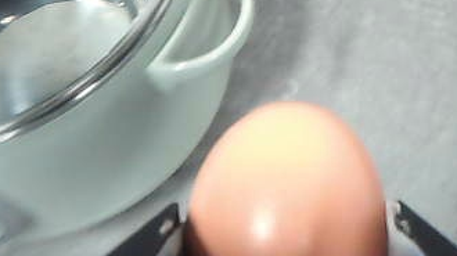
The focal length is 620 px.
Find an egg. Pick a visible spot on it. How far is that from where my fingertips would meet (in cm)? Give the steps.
Where the fingertips would meet: pixel (285, 219), depth ≈ 13.4 cm
Egg: pixel (285, 222), depth ≈ 10.8 cm
Ahead = object depth − fingertip depth = 10.8 − 13.4 = -2.6 cm
Right of the fingertips ≈ 0.0 cm
Down from the fingertips ≈ -0.4 cm
Distance = √(ahead² + right² + down²) = √((-2.6)² + 0.0² + (-0.4)²) = 2.6 cm
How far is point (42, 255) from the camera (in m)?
0.383
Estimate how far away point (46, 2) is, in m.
0.449
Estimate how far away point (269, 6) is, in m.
0.459
